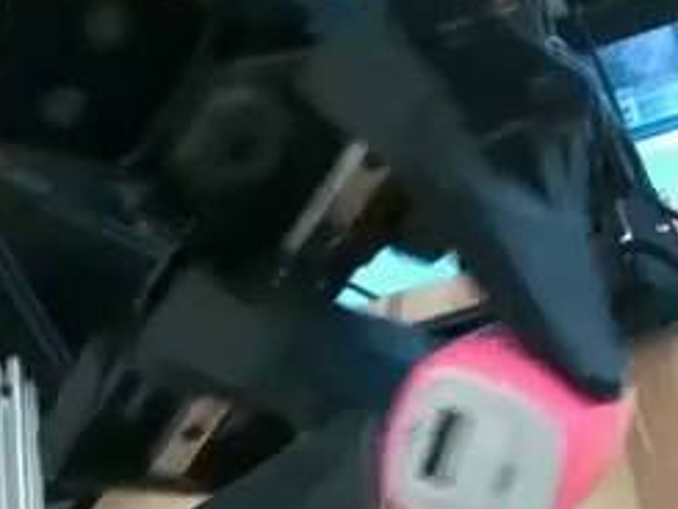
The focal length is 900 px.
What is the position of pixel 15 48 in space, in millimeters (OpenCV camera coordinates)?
(-53, -35, 165)

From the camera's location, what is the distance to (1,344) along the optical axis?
607mm

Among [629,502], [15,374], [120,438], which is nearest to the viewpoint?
[120,438]

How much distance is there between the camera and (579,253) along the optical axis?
15.2 centimetres

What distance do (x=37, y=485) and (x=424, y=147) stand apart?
1.659 ft

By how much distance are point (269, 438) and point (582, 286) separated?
0.109 m

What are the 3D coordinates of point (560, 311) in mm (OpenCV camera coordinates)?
(35, 9, 136)

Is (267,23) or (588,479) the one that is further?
(267,23)

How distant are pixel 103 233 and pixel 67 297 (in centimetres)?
6.2

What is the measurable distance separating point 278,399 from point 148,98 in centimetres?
6.4

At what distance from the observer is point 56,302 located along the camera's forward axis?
0.612 metres

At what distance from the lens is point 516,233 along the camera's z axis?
145mm

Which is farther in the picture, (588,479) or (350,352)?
(350,352)

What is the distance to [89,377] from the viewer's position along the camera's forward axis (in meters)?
0.210

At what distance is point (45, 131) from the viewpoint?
0.583ft

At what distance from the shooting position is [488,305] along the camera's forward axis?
141mm

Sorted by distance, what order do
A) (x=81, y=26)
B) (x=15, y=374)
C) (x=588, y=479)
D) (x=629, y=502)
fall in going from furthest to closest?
(x=15, y=374), (x=629, y=502), (x=81, y=26), (x=588, y=479)

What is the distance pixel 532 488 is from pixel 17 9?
114mm

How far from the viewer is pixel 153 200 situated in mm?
197

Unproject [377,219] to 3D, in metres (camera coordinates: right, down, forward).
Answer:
(0.009, -0.007, 0.198)

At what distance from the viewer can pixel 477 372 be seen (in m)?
0.129

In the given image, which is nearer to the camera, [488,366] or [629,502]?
[488,366]

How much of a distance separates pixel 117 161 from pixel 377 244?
0.055m
